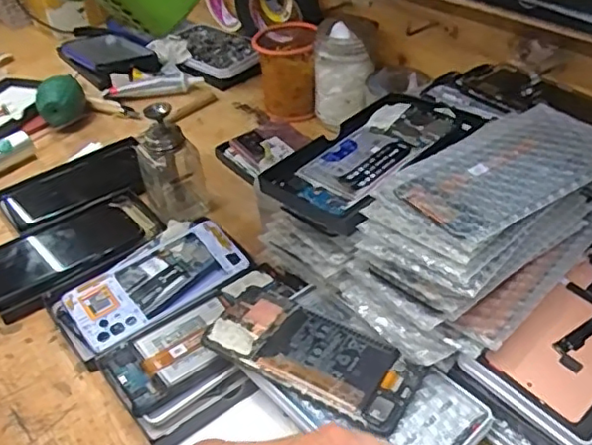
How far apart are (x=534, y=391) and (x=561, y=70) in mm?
311

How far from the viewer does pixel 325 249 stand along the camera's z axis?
0.483 meters

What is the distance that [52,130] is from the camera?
0.771 m

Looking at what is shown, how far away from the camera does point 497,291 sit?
428mm

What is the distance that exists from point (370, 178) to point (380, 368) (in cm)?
14.6

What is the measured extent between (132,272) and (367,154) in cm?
23.7

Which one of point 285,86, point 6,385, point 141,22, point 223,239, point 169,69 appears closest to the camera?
point 141,22

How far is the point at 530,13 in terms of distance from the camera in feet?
1.569

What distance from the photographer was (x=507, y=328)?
40.7 centimetres

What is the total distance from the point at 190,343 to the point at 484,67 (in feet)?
1.259

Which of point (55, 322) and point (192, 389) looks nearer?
point (192, 389)

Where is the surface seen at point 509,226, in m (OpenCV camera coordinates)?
(0.141, 0.003, 0.400)

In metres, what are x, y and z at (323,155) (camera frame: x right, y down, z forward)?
(0.023, -0.056, 0.509)

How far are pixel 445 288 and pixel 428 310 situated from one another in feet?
0.081

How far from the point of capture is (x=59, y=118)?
761 mm

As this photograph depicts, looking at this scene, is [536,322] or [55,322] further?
[55,322]

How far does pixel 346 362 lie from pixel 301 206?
0.414ft

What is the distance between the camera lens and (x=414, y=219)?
41.4 centimetres

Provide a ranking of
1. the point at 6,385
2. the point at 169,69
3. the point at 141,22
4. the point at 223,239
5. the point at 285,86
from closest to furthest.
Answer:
1. the point at 141,22
2. the point at 6,385
3. the point at 223,239
4. the point at 285,86
5. the point at 169,69

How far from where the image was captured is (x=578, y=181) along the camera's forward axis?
0.416 m

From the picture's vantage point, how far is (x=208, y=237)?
0.585 metres

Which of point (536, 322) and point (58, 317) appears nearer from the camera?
point (536, 322)

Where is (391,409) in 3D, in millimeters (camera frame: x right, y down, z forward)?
(65, 127, 410)
